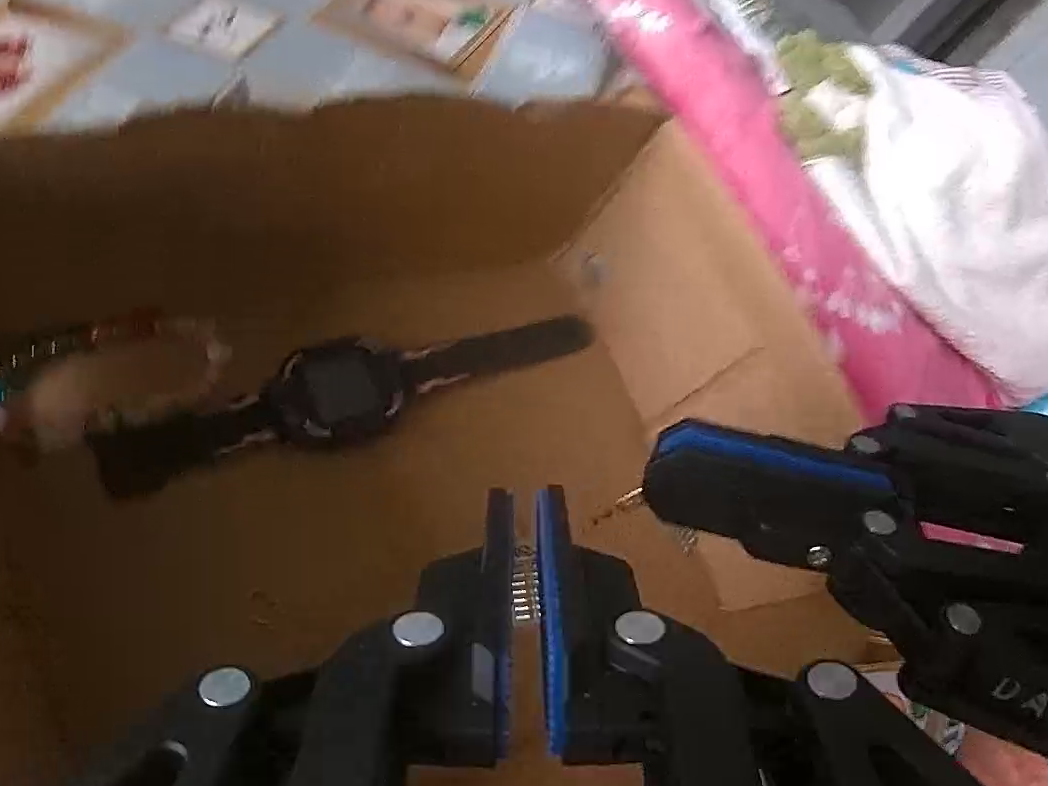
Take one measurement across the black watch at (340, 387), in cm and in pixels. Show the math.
True size ≈ 4.2 cm
Opposite edges: (329, 342), (354, 444)
Size in pixels = √((354 - 329)² + (444 - 342)²) = 105 px
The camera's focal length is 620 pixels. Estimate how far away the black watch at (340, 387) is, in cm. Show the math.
Distance from the camera = focal length · true size / size in pixels = 620 · 4.2 / 105 = 24.8 cm
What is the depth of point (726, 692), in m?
0.07
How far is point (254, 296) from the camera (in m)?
0.24
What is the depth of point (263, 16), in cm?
33.9
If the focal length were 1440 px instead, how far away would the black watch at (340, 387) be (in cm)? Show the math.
Distance from the camera = focal length · true size / size in pixels = 1440 · 4.2 / 105 = 57.6 cm
